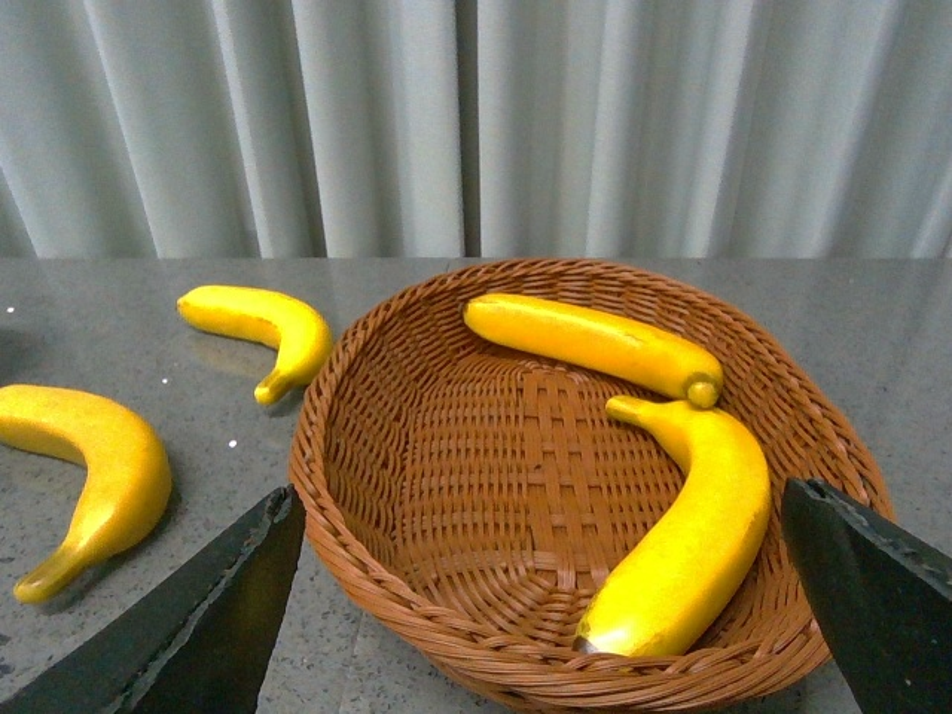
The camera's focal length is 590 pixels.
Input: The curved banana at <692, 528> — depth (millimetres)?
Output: About 242 millimetres
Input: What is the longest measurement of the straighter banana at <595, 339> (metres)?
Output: About 0.175 metres
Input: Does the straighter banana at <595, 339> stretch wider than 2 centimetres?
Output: Yes
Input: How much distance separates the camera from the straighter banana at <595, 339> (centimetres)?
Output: About 38.4 centimetres
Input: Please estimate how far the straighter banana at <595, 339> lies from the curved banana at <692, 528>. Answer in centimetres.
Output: About 16.6 centimetres
